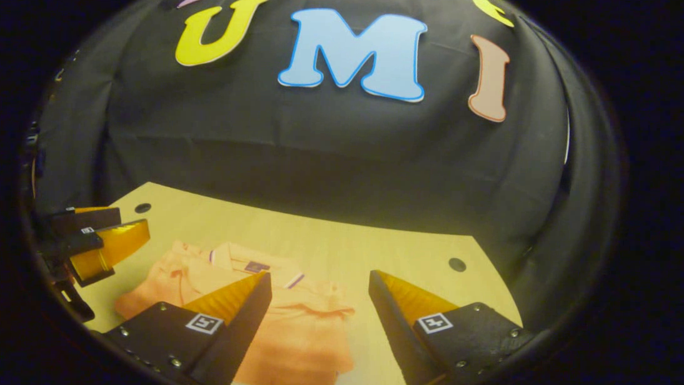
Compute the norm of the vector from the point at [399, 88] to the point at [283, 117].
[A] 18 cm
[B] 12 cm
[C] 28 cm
C
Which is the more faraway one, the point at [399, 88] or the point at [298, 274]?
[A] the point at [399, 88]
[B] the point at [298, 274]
A
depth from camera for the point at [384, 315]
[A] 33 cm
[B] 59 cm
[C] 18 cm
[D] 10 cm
D
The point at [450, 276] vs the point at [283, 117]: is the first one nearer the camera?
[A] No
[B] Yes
B
